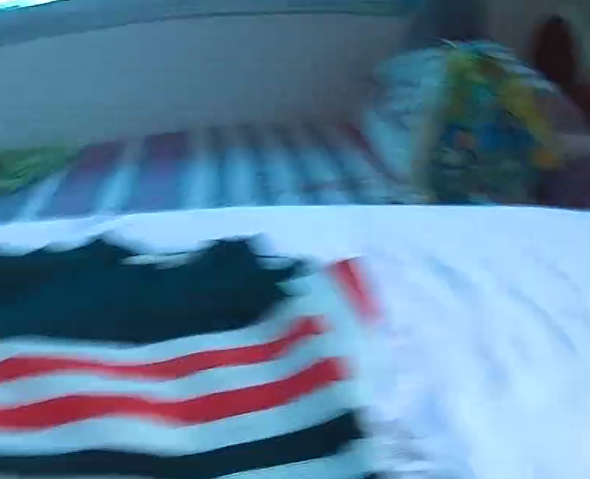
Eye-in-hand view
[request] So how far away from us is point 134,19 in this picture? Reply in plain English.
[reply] That's 169 cm.
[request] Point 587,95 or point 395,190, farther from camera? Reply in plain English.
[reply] Point 587,95 is further away.
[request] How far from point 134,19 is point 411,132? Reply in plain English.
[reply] I'd say 96 cm.
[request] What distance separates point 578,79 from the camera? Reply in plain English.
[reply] 155 cm or so.
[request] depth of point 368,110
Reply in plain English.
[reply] It's 172 cm away.
